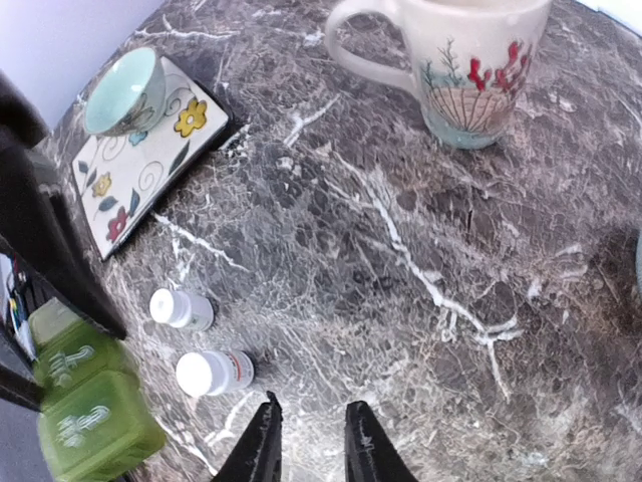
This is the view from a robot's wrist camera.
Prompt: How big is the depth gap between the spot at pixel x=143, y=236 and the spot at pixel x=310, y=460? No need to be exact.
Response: 112 millimetres.

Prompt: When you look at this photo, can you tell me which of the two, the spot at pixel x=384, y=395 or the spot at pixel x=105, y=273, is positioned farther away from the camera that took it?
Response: The spot at pixel x=105, y=273.

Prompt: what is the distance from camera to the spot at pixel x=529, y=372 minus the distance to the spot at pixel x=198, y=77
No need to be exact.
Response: -187 millimetres.

